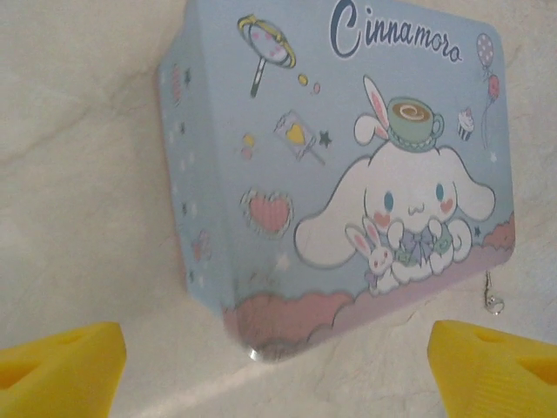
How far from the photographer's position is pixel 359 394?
23.3cm

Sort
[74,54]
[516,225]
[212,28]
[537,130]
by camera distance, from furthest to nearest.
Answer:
[537,130]
[516,225]
[74,54]
[212,28]

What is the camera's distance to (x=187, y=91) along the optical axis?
4.73 inches

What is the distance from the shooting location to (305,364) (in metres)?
0.210

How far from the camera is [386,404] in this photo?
24.6cm

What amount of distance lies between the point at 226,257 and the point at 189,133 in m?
0.050

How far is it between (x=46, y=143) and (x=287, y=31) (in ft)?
0.359

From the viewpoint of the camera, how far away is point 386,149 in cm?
13.9

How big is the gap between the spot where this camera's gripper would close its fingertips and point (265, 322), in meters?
0.018

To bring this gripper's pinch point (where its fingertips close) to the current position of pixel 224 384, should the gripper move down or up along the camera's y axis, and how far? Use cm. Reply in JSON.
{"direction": "down", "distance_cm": 5.9}

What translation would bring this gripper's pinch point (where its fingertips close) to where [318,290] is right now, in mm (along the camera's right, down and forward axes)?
(15, -7, 29)

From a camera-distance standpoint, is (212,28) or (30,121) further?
(30,121)

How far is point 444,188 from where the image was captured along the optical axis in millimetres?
159

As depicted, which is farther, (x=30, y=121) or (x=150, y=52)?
(x=150, y=52)

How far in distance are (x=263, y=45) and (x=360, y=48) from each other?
0.043m

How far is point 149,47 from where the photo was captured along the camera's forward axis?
0.539ft

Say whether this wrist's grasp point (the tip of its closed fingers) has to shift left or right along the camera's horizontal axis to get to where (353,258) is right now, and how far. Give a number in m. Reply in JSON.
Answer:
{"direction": "right", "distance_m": 0.030}

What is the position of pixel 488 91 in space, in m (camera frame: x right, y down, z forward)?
(0.113, -0.062, 0.177)

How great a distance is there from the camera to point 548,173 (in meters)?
0.379

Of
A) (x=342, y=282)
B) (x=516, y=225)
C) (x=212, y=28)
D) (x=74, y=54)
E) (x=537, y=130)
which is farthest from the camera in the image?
(x=537, y=130)

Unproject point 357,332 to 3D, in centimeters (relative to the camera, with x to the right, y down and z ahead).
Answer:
(5.7, 8.3, 23.2)

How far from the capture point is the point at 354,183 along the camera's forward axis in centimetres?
13.0

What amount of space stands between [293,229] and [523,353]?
69mm

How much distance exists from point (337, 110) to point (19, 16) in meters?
0.135

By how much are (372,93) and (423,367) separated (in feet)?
0.754

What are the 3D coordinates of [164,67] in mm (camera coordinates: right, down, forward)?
(-46, -61, 145)

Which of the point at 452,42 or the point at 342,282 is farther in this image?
the point at 452,42
